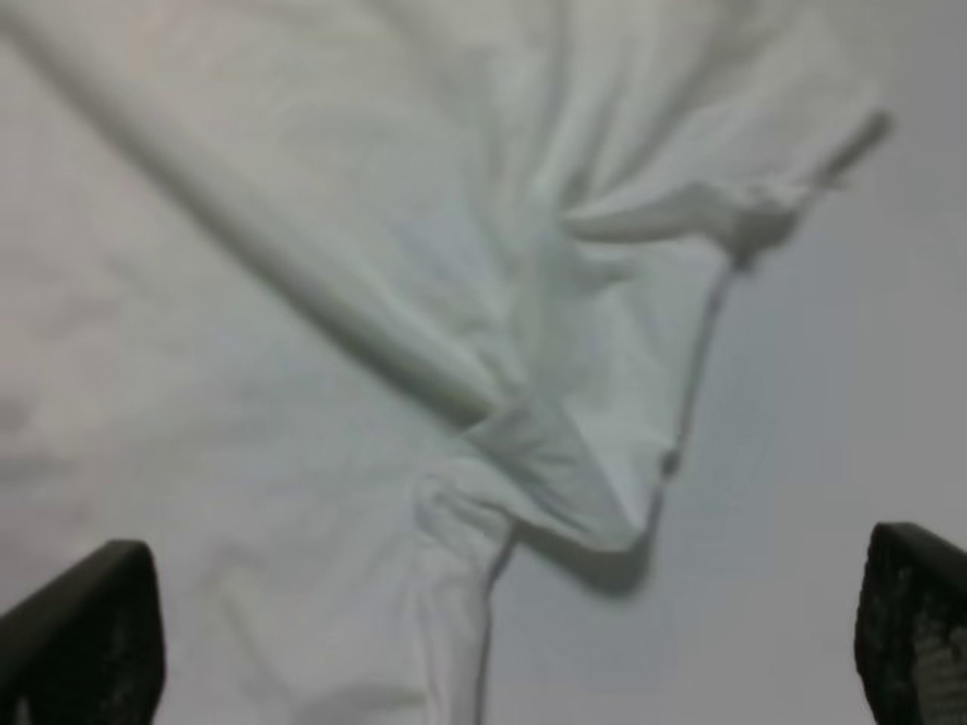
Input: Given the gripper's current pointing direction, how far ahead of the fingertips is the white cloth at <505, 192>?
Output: Roughly 12.2 in
